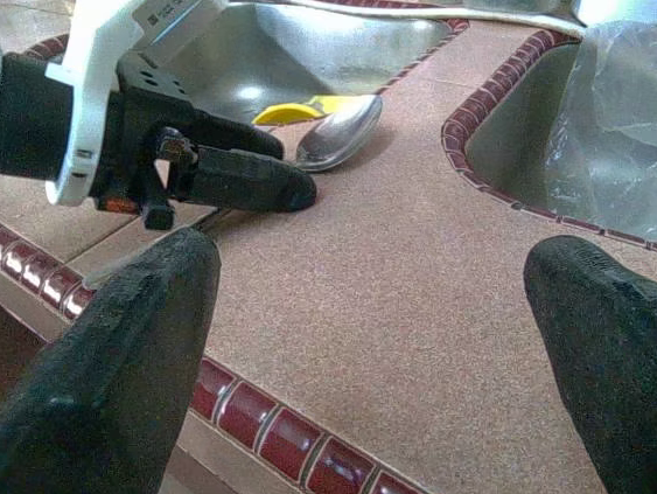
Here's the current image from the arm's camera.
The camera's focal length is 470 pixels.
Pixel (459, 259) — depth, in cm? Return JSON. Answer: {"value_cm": 21.0}
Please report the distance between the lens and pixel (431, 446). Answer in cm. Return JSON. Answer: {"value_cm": 14.9}
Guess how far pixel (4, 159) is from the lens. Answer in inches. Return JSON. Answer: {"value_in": 6.9}
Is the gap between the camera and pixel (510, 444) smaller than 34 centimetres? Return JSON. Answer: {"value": true}
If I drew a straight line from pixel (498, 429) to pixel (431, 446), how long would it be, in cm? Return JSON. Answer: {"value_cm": 2.3}
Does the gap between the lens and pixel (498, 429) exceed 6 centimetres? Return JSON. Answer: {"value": true}
